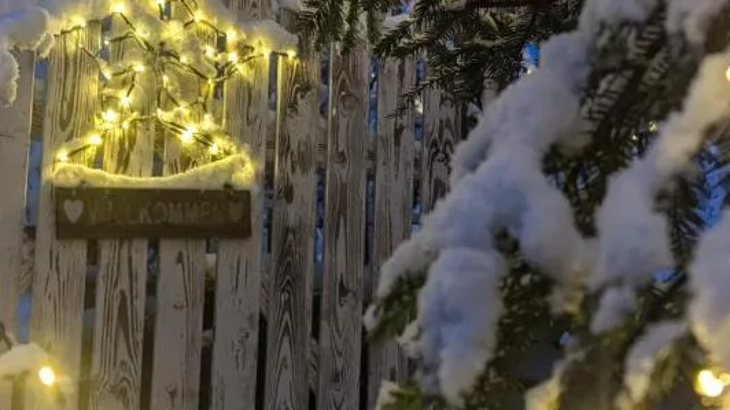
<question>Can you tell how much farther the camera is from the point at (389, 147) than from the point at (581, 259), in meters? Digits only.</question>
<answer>1.50</answer>
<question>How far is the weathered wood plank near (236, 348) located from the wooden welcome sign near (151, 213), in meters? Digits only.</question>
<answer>0.33</answer>
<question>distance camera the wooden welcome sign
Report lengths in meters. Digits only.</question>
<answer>2.83</answer>
